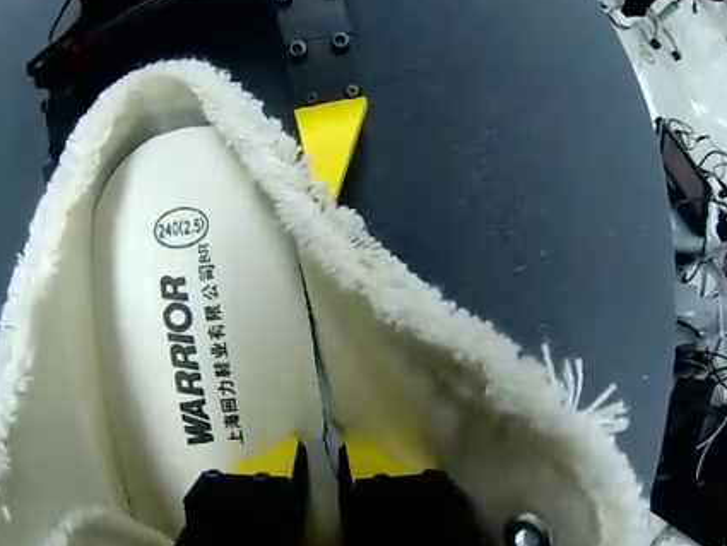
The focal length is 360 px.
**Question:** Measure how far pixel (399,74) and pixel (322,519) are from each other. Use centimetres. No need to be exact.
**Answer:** 16 centimetres

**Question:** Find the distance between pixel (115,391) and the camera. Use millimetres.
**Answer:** 80 millimetres

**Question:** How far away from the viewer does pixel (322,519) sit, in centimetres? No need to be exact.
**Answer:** 9 centimetres

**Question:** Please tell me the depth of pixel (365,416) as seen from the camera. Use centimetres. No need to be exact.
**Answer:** 9 centimetres

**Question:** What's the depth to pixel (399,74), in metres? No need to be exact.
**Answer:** 0.13 metres

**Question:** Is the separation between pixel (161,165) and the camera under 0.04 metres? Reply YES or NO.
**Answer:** NO

